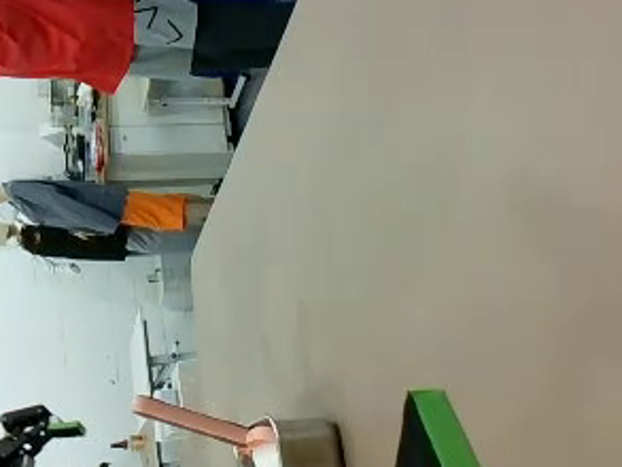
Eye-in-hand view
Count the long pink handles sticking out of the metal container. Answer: There is one pink handle.
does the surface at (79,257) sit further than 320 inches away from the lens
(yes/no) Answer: No.
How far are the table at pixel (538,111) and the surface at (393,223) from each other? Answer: 7.0 inches.
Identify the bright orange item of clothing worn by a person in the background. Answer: orange shorts
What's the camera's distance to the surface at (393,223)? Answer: 20.3 inches.
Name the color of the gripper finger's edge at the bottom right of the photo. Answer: It is bright green.
